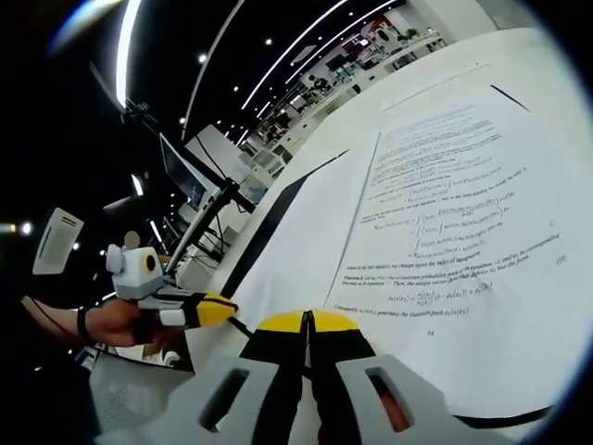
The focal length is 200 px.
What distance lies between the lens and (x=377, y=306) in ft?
0.31

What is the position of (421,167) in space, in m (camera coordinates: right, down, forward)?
(0.098, -0.050, 0.137)

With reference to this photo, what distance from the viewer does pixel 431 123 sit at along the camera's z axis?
0.529 ft

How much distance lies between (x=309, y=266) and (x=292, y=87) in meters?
6.11

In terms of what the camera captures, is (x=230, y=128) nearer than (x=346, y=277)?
No

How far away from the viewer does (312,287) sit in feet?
0.49

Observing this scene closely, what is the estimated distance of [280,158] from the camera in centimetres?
307.6

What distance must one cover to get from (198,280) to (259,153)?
2.40 metres

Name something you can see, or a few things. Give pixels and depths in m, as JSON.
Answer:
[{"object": "printed page", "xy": [445, 233], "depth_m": 0.088}]

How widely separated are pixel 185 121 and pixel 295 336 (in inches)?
178.12

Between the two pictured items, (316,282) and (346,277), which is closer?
(346,277)

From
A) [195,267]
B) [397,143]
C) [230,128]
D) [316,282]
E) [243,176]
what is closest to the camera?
[316,282]

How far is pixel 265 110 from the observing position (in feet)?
16.14

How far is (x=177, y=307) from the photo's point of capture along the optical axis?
18.5cm

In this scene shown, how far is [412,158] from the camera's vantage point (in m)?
0.15

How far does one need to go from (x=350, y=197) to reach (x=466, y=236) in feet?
0.44

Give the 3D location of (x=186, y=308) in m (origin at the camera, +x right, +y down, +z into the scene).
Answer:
(-0.140, 0.097, 0.190)

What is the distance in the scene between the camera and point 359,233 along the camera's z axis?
149 mm
